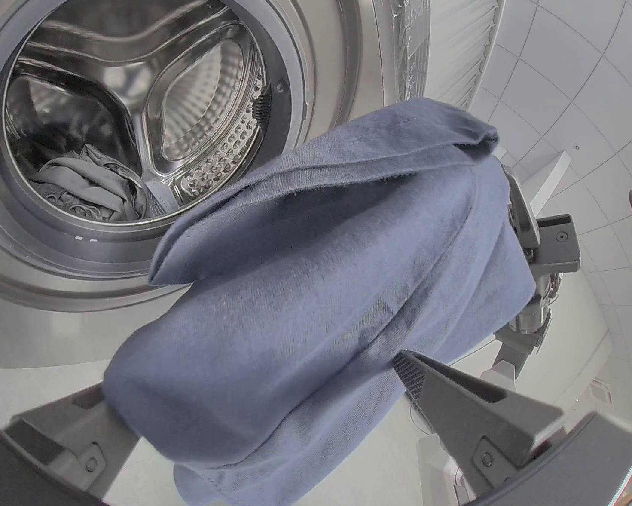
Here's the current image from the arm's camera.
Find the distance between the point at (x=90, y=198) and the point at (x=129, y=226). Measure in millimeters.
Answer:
~76 millimeters
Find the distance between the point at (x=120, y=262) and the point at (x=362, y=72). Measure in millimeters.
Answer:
~369 millimeters
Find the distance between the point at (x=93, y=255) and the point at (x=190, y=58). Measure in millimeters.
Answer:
~375 millimeters
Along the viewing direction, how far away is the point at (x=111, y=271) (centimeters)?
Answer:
Estimated at 19.7 centimeters.
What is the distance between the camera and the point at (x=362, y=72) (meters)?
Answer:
Close to 0.215 meters.
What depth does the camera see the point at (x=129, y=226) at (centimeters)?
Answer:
Approximately 24.9 centimeters.
